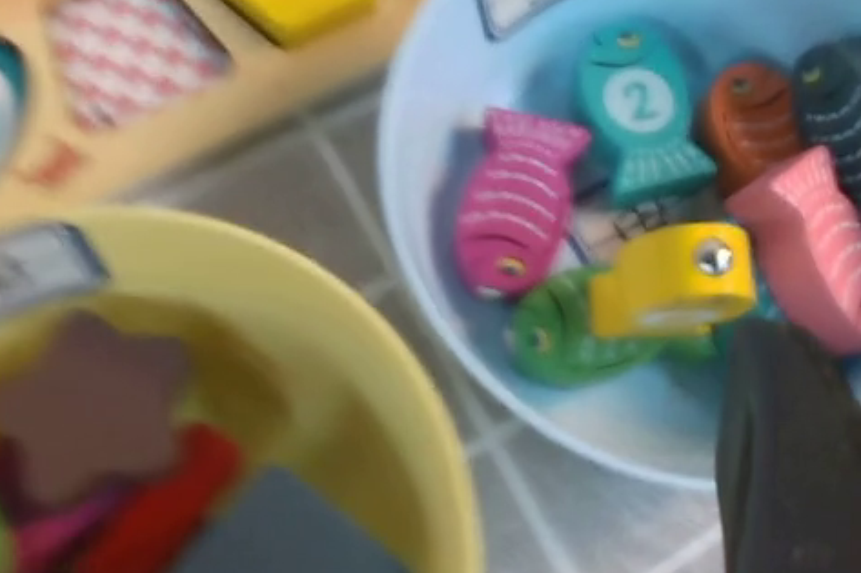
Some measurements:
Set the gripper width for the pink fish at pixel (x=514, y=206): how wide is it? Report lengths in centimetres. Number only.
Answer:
2.2
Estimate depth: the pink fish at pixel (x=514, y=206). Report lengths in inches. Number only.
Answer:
8.9
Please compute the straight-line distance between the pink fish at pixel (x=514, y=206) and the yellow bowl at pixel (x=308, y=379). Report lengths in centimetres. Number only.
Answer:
5.3
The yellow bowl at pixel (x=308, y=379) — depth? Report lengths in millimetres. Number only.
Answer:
207
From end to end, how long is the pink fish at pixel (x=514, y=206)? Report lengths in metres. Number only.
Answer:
0.040
